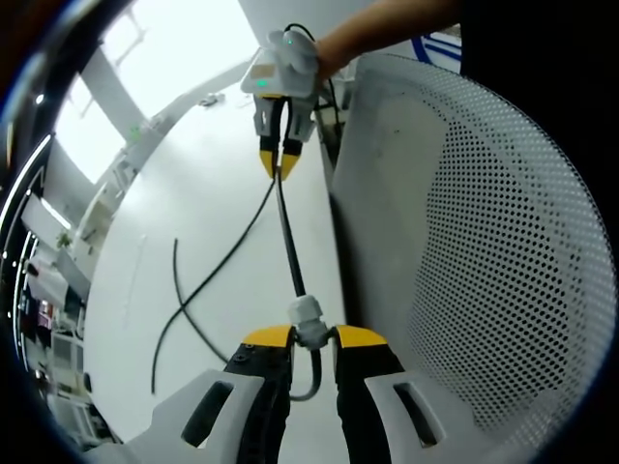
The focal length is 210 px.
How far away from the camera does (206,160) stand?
1.882ft

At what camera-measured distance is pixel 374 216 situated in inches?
8.95

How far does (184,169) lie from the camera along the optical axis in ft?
1.997

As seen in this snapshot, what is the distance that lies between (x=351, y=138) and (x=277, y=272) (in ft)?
0.705

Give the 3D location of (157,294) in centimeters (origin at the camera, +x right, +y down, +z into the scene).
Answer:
(-34.9, 13.4, 34.6)

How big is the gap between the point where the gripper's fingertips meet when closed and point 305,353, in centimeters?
14.4

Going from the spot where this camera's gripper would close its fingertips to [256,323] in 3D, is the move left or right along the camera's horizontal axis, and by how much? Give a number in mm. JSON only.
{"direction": "left", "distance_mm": 83}

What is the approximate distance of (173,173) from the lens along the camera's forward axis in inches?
25.03

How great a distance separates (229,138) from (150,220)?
38.8 cm

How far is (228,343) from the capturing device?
25.6 centimetres

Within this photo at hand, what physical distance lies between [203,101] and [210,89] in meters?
0.807

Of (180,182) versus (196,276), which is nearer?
(196,276)

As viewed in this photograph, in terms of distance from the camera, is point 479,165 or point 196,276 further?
point 196,276

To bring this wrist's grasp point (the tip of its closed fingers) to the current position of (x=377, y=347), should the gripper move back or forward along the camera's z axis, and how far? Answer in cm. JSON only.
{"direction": "back", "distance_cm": 3.8}

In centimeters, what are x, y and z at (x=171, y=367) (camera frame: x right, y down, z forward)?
(-26.2, 24.7, 25.0)

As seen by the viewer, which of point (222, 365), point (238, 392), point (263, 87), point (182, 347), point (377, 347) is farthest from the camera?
point (182, 347)

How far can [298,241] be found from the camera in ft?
1.032

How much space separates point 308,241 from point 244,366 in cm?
25.1

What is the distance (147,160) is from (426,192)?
1.570 m

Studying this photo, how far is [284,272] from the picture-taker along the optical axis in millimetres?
294

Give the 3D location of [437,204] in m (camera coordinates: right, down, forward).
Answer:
(0.096, -0.023, 0.136)

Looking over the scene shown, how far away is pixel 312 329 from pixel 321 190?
278 mm

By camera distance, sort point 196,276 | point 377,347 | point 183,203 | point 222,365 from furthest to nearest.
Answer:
point 183,203
point 196,276
point 222,365
point 377,347

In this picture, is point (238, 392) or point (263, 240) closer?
point (238, 392)

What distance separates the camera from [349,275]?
279mm

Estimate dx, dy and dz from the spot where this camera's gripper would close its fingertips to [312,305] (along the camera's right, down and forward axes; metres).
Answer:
(-0.004, -0.016, 0.002)

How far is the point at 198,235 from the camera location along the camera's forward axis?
1.290ft
